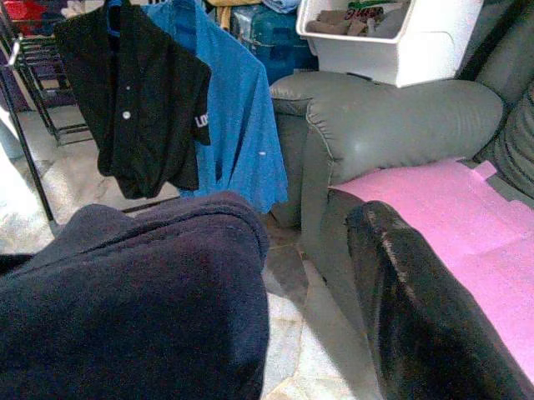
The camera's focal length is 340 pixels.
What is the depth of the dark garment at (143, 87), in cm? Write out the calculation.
Actual size ≈ 38.3 cm
Opposite edges: (120, 17), (176, 187)
Apparent size = √((176 − 120)² + (187 − 17)²) = 179 px
Depth = focal length × actual size / apparent size = 340 × 38.3 / 179 = 72.7 cm
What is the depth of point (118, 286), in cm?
7.9
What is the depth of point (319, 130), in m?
0.796
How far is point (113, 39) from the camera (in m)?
0.688
